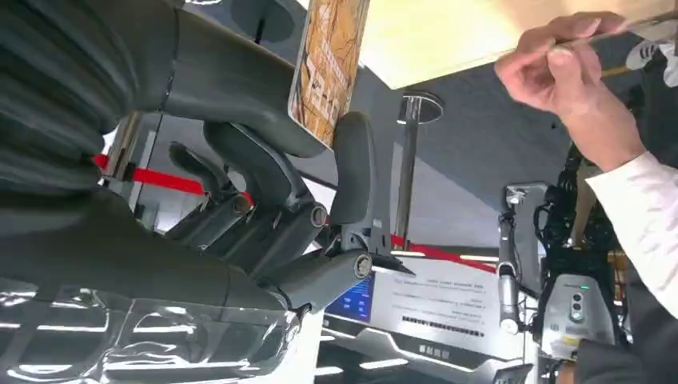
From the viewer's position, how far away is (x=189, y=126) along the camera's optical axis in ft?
9.108

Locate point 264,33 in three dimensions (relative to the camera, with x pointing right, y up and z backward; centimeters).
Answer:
(-34.6, 74.0, -158.0)

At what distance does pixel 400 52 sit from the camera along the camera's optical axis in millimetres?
531

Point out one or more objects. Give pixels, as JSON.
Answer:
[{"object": "card", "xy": [328, 68]}]

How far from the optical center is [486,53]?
1.636 ft

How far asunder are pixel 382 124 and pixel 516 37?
104.3cm

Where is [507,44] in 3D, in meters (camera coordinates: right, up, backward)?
(0.233, 0.209, -0.477)

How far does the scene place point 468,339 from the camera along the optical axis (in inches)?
246.16

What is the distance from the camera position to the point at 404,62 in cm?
55.0

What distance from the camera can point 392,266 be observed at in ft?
4.475

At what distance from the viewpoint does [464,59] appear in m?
0.521

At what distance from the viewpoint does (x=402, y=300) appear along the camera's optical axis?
723.7cm
